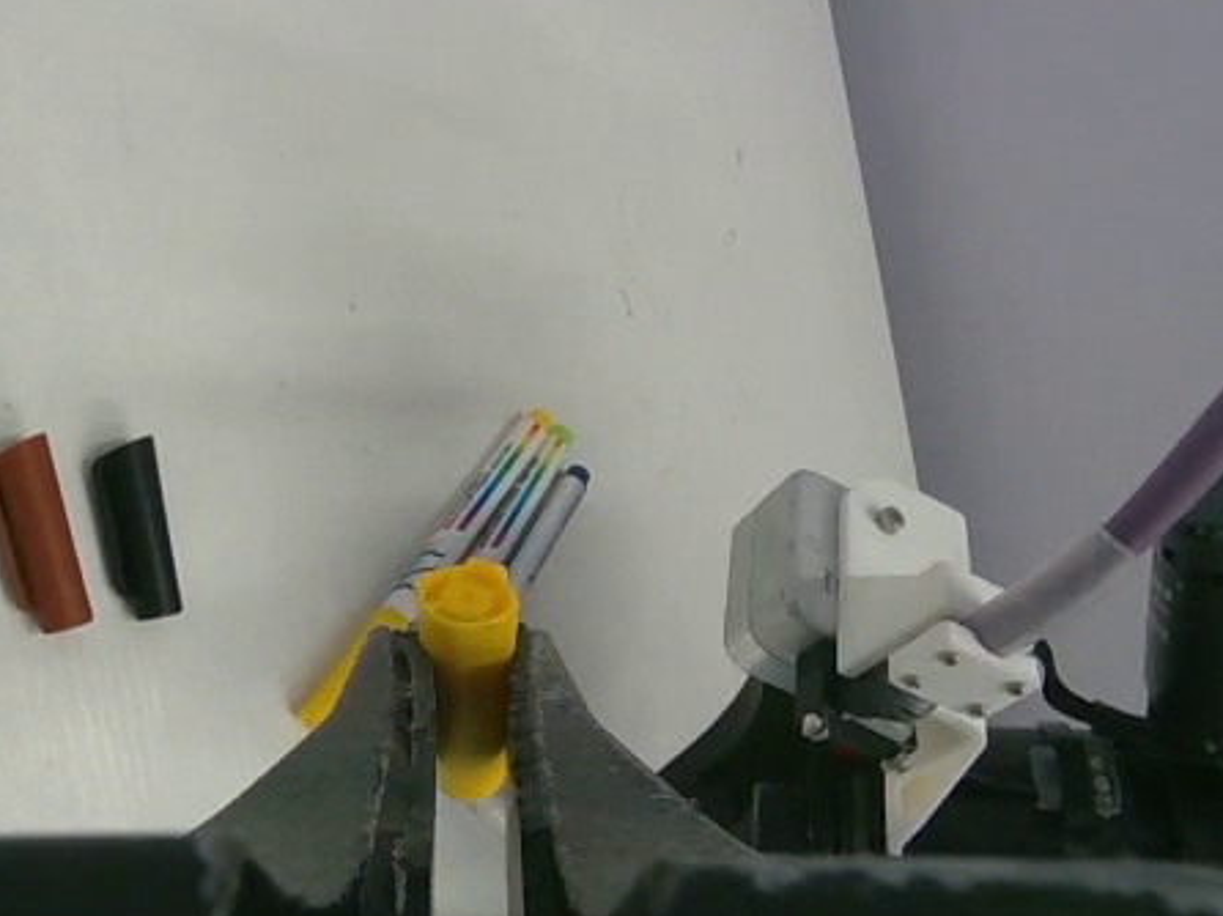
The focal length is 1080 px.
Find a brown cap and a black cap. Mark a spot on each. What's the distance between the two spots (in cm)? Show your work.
Brown cap: pixel (23, 497), depth ~ 22.3 cm
Black cap: pixel (127, 473), depth ~ 24.2 cm
Difference in the image plane ~ 1.7 cm
Depth difference = 24.2 - 22.3 = 1.9 cm
Total distance = sqrt(difference in the image plane**2 + depth difference**2) = sqrt(1.7**2 + 1.9**2) = 2.5 cm
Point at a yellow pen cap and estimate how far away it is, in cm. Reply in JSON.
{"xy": [467, 623], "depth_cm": 12.3}
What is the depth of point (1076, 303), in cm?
61.7
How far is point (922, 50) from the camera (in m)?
0.660
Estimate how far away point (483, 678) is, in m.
0.128
